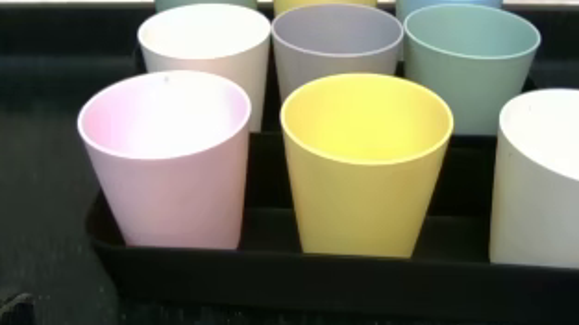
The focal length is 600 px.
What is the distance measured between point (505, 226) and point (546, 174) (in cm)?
4.3

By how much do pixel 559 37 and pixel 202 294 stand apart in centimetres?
35.2

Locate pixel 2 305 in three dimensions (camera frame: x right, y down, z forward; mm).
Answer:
(-42, 21, 89)

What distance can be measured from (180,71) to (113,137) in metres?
0.047

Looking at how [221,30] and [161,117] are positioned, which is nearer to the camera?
[161,117]

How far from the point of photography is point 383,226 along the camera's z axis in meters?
0.268

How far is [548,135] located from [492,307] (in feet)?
0.281

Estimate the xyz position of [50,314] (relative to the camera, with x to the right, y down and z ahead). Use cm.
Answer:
(-11.7, 7.5, 29.3)

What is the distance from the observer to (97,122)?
0.939 ft

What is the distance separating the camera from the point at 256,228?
13.36 inches

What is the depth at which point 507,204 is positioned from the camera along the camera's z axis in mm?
271

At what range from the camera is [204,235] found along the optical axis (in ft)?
0.943

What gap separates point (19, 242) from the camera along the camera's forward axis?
33.6 centimetres

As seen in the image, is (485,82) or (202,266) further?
(485,82)

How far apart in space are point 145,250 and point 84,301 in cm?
5.8

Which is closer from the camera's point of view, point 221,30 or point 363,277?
point 363,277

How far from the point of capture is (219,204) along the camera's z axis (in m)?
0.281

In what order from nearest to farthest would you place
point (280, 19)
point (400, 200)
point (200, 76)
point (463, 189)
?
point (400, 200)
point (200, 76)
point (463, 189)
point (280, 19)

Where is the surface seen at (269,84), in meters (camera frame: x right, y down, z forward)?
(-0.013, -0.050, 0.384)

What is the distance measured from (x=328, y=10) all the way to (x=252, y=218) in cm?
14.3

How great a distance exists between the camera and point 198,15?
1.273 feet

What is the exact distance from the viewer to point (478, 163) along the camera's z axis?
1.064 feet

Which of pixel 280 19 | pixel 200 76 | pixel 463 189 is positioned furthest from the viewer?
pixel 280 19
